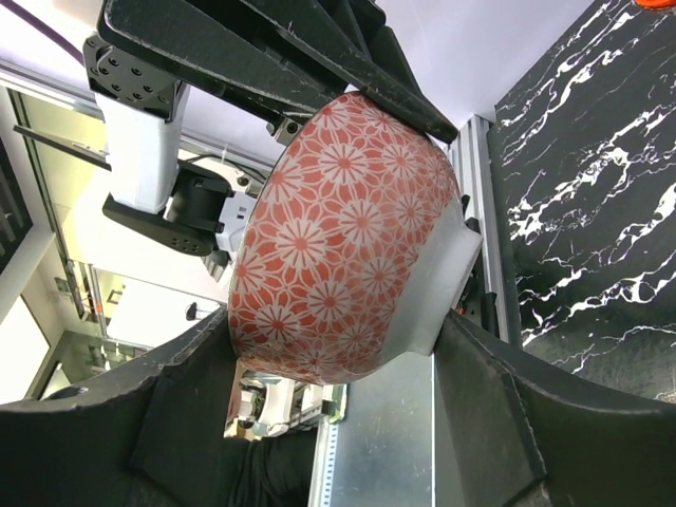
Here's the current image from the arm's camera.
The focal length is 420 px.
Distance from pixel (41, 54) to pixel (628, 171)?
1) 86.2 cm
2) 47.1 cm
1)
Need depth of pixel (41, 54) from the camera.
1) 32.1 cm
2) 67.9 cm
2)
quick q: pixel (164, 277) under 100 cm from the cam?
1) Yes
2) No
2)
Could you estimate how far pixel (628, 171) is from the camera?
1) 69.5 cm
2) 38.9 cm
3) 21.7 cm
4) 124.4 cm
2)
Which lies at a shorter distance from the camera: pixel (245, 118) or pixel (226, 410)?
1) pixel (226, 410)
2) pixel (245, 118)
1)
Answer this for the image: pixel (186, 310) closer to the camera than pixel (539, 433)?
1) No
2) Yes
1)
Kindly provide the distance between pixel (164, 277) and pixel (539, 433).
1) 653.2 cm
2) 393.8 cm
3) 143.2 cm
4) 237.5 cm
4)
